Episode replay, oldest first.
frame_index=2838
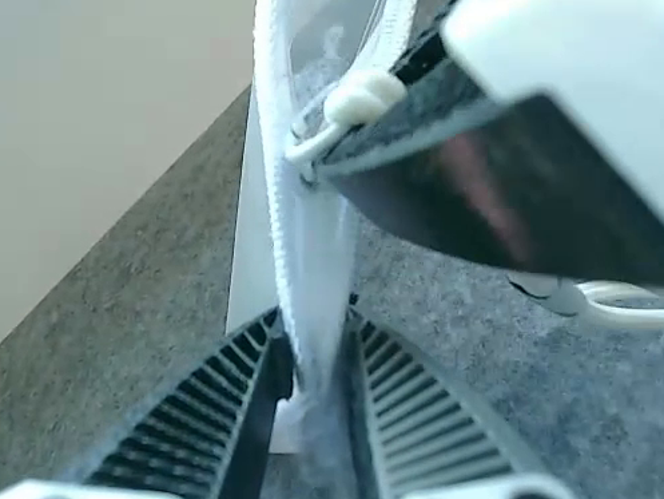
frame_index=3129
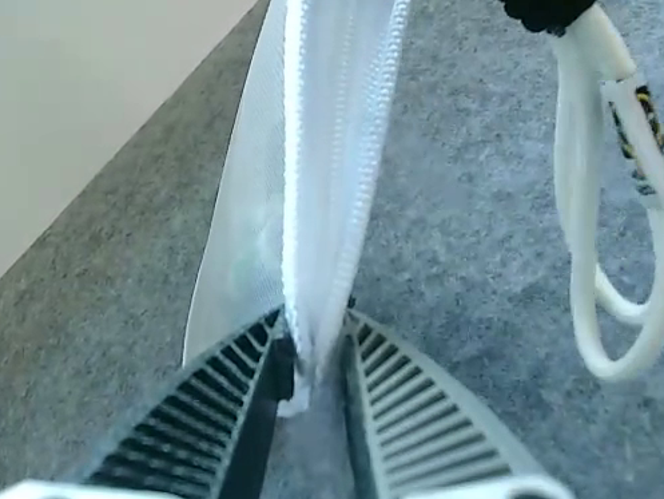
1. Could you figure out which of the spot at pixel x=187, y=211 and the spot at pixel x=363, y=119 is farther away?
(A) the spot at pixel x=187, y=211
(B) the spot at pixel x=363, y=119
A
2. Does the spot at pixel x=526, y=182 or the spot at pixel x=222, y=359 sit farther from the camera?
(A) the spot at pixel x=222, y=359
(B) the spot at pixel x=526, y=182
B
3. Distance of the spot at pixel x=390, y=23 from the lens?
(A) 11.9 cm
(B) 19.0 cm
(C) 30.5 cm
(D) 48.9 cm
A
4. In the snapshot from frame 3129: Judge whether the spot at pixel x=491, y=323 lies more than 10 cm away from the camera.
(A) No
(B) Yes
B
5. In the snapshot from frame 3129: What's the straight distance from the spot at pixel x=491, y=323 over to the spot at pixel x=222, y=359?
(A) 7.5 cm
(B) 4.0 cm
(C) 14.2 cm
C
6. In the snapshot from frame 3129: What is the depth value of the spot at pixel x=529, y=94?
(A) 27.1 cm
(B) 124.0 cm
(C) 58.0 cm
A
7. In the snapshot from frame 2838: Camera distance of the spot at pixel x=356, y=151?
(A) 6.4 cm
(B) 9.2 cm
B
